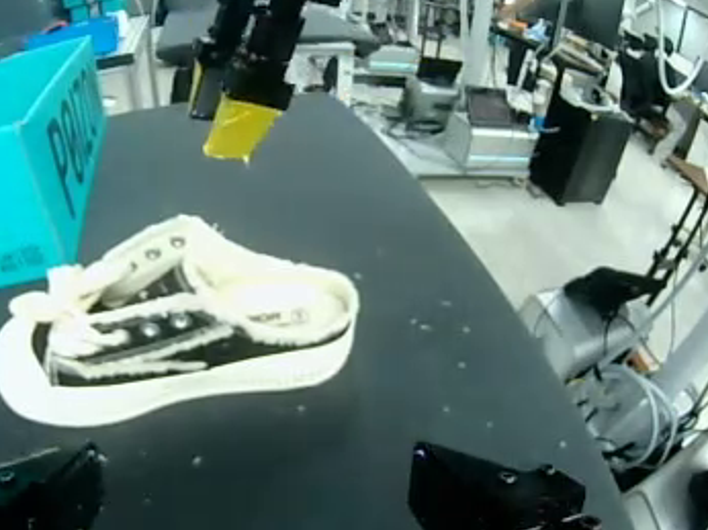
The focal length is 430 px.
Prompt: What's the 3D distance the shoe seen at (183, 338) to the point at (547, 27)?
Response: 249.7 cm.

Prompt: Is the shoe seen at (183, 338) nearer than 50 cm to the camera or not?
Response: Yes.

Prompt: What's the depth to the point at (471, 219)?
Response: 185.7 cm.

